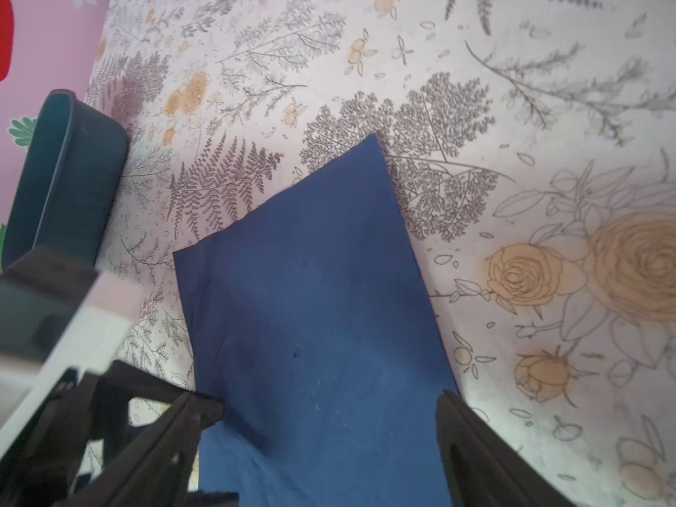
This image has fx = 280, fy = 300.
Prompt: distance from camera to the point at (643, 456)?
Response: around 11.0 cm

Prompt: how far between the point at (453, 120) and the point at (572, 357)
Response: around 11.7 cm

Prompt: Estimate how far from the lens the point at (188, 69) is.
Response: around 30.7 cm

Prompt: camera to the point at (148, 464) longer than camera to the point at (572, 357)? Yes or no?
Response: no

